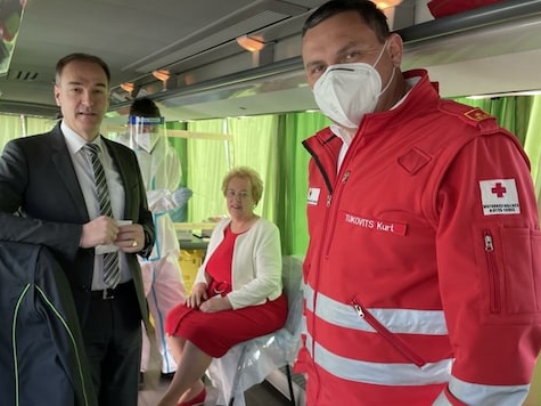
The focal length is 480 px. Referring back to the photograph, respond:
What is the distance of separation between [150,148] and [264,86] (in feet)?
4.36

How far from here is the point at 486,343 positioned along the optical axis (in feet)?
2.94

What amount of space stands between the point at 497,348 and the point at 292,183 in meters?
3.03

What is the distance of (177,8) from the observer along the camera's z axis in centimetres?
200

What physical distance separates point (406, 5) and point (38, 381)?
1.72m

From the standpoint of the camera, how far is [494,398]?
906 mm

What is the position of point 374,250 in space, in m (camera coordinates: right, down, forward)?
(0.23, 0.11, 1.10)

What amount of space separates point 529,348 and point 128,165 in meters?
1.46

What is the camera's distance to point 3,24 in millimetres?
1505

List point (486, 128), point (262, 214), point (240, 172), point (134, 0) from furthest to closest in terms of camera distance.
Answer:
1. point (262, 214)
2. point (240, 172)
3. point (134, 0)
4. point (486, 128)

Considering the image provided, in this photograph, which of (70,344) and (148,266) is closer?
(70,344)

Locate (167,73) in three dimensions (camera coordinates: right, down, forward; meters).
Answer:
(-0.73, -0.92, 3.34)

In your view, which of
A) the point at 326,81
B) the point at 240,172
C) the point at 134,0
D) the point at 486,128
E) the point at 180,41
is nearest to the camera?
the point at 486,128

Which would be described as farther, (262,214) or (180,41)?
(262,214)

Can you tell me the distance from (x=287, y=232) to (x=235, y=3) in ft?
7.32

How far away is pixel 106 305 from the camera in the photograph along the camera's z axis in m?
1.66

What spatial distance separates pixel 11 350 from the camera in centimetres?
132

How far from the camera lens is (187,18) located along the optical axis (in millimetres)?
2143

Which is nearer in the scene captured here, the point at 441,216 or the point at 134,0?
the point at 441,216

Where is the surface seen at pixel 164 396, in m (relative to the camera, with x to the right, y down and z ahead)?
(-0.61, 1.12, 2.73)

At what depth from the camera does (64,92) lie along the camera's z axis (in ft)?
5.56

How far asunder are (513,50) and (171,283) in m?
2.64

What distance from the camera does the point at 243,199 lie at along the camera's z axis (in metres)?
3.00
